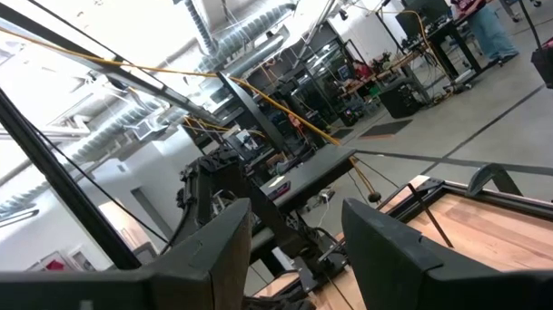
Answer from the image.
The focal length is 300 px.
From the lens, point (140, 114) is about 4.23m away.
The picture puts point (159, 25) at a depth of 3.51m.
Point (374, 202) appears at a camera distance of 1.40m.
Between point (31, 55) and point (461, 32), the one closer to the camera is point (31, 55).
